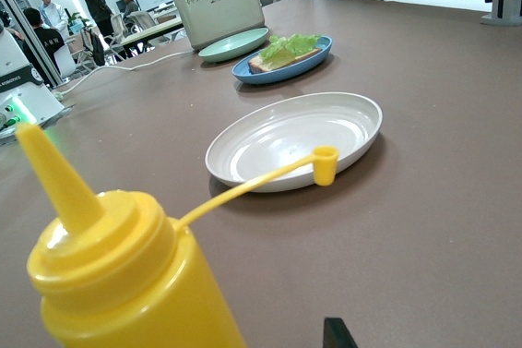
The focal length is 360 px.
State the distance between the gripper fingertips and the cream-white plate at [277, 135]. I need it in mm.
319 millimetres
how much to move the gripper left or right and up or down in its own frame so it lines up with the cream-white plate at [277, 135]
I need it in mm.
right by 53 millimetres and up by 100 millimetres
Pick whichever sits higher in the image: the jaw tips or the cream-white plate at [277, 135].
the cream-white plate at [277, 135]
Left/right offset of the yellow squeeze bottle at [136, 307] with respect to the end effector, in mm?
left by 16 millimetres
